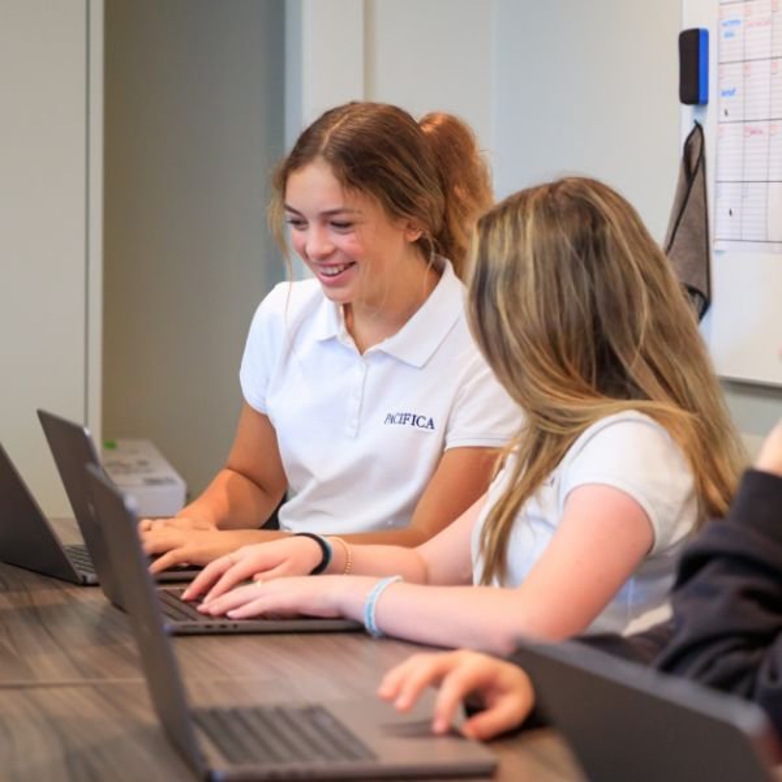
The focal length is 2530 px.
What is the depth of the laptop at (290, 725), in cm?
240.9
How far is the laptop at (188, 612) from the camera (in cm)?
284.9
